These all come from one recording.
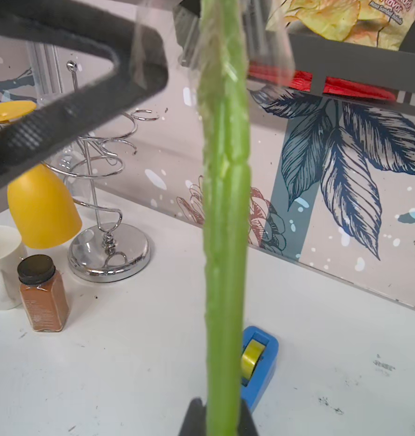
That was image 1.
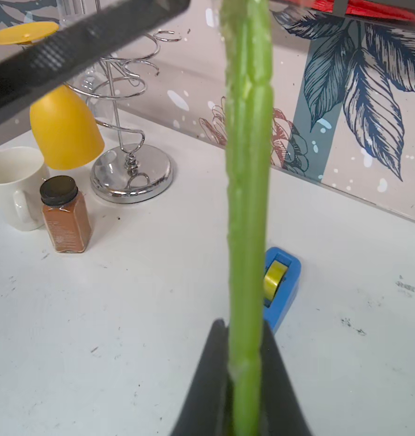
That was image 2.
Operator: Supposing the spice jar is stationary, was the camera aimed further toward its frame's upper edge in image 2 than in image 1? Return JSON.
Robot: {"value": "no"}
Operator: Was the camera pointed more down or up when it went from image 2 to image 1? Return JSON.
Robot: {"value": "up"}
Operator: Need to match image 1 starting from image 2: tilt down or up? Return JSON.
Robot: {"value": "up"}
